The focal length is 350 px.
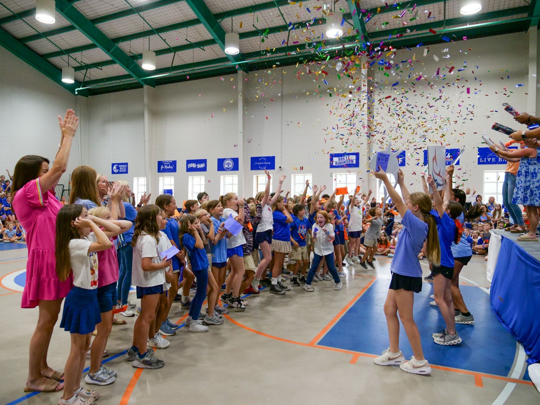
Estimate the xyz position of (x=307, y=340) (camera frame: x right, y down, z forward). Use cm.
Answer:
(41, 152, 381)

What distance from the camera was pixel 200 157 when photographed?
17859mm

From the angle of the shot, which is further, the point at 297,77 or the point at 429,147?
the point at 297,77

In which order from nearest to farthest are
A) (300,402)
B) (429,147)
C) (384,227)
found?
(300,402), (429,147), (384,227)

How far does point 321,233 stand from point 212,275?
90.9 inches

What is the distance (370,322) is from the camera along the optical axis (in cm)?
445

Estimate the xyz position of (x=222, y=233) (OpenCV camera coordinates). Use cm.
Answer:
(-58, 38, 430)

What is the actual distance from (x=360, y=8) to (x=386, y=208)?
700 centimetres

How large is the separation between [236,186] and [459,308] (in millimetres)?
13436

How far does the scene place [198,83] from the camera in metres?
17.9

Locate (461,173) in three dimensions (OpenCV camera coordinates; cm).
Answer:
(720, -111, 1305)

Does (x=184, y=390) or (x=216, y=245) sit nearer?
(x=184, y=390)

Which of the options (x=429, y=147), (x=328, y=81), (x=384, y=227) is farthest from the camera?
(x=328, y=81)

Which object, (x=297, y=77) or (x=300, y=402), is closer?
(x=300, y=402)

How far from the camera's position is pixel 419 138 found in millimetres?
12930

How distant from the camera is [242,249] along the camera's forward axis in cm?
489

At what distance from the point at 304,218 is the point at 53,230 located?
4.54 meters

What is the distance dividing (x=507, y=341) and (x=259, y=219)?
3573mm

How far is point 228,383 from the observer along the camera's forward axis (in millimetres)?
2891

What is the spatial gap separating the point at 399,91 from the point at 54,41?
15732 millimetres

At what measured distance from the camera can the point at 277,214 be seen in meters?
6.04

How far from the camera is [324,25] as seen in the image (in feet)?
42.9

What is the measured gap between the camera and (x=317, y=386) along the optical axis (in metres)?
2.85
